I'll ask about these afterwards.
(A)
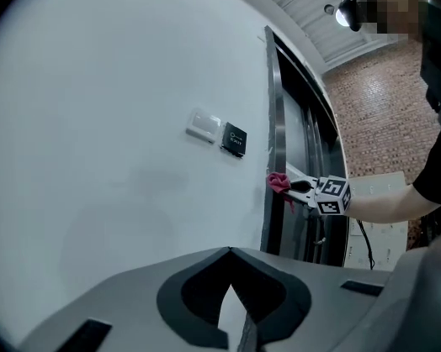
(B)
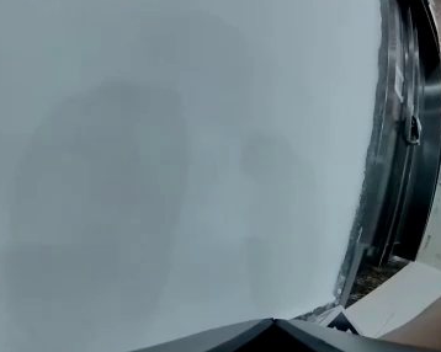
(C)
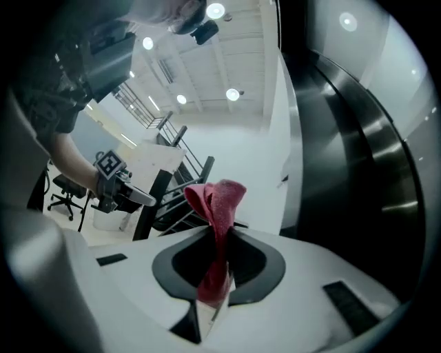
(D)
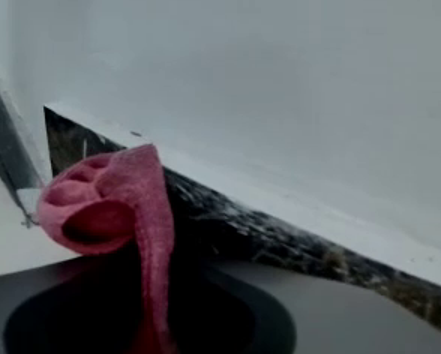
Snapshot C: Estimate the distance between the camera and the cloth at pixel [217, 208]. Around 4 inches
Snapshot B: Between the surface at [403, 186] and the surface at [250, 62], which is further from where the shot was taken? The surface at [403, 186]
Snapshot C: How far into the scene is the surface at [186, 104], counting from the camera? Around 191 inches
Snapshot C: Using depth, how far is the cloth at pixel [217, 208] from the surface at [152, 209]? Around 61 inches
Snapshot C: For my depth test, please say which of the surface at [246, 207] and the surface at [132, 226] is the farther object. The surface at [246, 207]
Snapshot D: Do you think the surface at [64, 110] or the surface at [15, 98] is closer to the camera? The surface at [64, 110]
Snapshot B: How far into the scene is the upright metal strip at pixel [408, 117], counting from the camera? Around 34 inches
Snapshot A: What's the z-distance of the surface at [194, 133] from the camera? Around 12 inches
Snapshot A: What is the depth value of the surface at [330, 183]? Around 10 inches
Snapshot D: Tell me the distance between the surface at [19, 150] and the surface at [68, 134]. Around 5 inches
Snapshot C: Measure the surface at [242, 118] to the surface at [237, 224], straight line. Around 169 inches
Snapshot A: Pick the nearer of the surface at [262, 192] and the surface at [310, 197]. The surface at [310, 197]
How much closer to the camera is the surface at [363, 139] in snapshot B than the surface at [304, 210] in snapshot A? 20 inches
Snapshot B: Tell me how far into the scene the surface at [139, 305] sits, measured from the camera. Around 8 inches
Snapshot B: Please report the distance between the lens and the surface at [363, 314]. Around 16 inches
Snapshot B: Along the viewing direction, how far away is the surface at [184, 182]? Around 9 inches
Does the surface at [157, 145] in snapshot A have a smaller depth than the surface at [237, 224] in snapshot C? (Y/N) Y
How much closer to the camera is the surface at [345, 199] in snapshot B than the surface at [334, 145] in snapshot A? 51 inches
